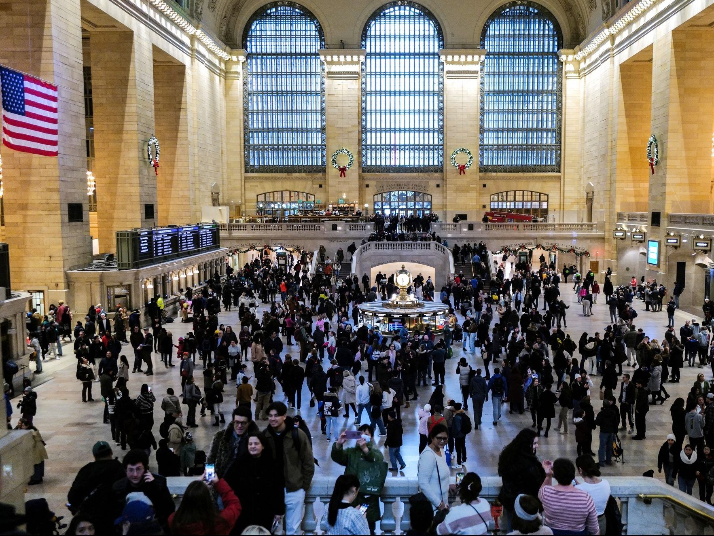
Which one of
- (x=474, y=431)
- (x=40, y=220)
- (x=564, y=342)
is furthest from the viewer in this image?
(x=40, y=220)

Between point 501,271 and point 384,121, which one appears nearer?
point 501,271

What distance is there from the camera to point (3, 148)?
21.9m

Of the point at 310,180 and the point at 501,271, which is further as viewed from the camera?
the point at 310,180

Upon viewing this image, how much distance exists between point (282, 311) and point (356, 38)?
29932 millimetres

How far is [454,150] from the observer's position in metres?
48.0

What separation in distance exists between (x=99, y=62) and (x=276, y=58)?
20.3 meters

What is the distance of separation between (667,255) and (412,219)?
1428 centimetres

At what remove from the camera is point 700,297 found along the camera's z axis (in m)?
29.0

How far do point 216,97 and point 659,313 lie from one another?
1247 inches

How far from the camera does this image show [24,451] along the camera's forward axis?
6.23 m

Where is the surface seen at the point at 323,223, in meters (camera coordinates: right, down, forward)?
(-2.02, -2.64, 39.31)

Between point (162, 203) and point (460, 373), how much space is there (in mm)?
28892

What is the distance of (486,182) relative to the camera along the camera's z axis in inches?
1918

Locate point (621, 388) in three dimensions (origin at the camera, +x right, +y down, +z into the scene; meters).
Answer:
(5.31, 2.43, 13.28)

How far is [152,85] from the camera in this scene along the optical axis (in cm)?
3222

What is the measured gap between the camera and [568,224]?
40.0 m

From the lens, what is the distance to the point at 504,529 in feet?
21.2

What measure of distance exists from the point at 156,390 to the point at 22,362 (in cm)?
389

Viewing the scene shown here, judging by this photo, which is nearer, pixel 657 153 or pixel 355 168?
pixel 657 153

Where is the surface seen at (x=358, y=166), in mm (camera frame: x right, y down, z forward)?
(89, -7459, 48656)

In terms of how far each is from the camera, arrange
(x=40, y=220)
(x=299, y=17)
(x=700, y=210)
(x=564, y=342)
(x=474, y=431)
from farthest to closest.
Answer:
(x=299, y=17) → (x=700, y=210) → (x=40, y=220) → (x=564, y=342) → (x=474, y=431)

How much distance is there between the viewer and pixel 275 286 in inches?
1125
